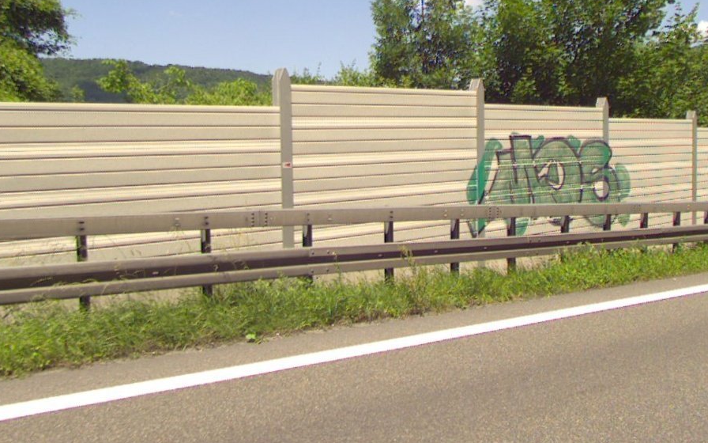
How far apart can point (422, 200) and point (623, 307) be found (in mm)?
3682

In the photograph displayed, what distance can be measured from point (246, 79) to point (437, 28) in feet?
13.7

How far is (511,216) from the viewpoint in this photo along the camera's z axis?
11.9m

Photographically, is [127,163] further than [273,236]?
No

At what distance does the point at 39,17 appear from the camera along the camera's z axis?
47.7ft

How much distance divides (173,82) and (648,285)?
8.54 metres

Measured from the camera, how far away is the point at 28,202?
833 cm

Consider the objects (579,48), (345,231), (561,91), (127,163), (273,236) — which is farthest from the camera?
(579,48)

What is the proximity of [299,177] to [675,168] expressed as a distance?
10669 mm

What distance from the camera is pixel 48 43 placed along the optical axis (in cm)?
1502

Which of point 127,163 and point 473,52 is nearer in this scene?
point 127,163

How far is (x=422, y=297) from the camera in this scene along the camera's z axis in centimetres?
932

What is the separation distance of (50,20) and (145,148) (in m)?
6.96

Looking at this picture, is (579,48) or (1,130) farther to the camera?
(579,48)

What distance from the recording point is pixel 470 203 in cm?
1083

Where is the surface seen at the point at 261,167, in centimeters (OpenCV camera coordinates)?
(-121, -69, 1021)

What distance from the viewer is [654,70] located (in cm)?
1774

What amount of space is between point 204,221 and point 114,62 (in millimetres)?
7232

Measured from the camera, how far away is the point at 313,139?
1073 centimetres

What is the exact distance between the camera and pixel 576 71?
18795 mm

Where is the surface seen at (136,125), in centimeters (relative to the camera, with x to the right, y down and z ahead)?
(-254, -108, 906)

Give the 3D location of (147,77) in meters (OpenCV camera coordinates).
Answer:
(-4.07, -2.72, 15.22)

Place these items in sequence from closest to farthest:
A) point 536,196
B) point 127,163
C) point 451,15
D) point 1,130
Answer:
point 1,130 < point 127,163 < point 536,196 < point 451,15
